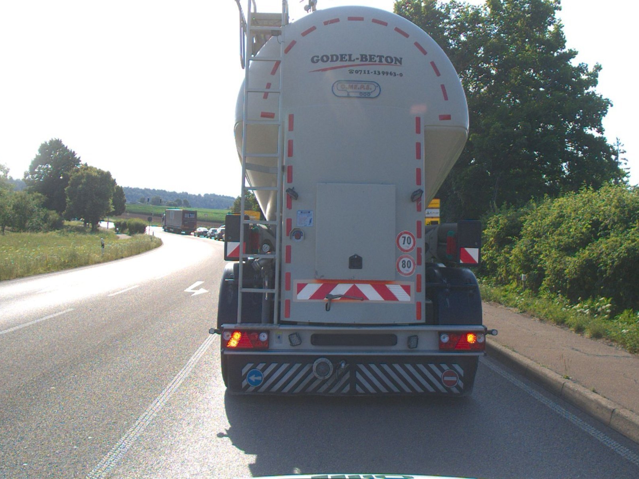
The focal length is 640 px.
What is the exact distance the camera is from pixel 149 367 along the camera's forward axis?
24.7ft

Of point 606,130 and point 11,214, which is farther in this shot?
point 11,214

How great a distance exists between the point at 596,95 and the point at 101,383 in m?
24.1

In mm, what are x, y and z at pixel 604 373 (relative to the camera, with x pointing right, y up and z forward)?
(3071, -1373, 6904)

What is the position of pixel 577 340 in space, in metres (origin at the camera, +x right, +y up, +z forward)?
(3.72, -1.39, 9.25)

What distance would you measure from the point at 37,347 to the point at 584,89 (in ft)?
86.4

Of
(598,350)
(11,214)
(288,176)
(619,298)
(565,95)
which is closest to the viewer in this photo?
(288,176)

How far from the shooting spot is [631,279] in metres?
10.7

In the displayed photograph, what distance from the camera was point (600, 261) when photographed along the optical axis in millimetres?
11055

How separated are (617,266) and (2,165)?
76.8 m

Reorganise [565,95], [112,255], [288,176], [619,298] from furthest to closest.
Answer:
[112,255]
[565,95]
[619,298]
[288,176]

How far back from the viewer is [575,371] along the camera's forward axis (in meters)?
6.94

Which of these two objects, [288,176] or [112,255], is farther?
[112,255]

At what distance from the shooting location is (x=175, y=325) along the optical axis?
35.9 feet

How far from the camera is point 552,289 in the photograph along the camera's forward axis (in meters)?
13.1

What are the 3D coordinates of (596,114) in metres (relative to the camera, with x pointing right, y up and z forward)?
(10.74, 4.61, 24.80)

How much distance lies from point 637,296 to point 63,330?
9.31m

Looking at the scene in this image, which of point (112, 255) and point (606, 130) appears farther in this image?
point (112, 255)

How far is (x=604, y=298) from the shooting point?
31.3ft

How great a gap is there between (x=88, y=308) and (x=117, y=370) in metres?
6.25

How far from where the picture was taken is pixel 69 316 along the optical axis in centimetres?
1185

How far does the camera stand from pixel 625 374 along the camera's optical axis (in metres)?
6.84

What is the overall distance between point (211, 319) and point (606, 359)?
6.87 metres
